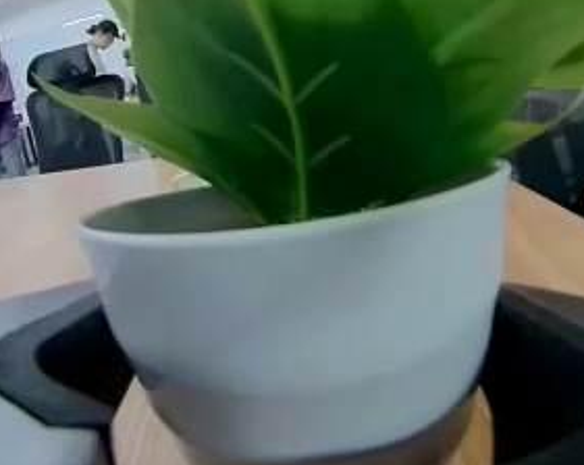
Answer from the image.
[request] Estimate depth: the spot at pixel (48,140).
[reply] 120.2 centimeters
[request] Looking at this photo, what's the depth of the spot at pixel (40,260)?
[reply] 30.2 centimeters
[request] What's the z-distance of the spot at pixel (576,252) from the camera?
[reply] 18.9 centimeters
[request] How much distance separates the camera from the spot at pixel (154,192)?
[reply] 45.5 centimeters
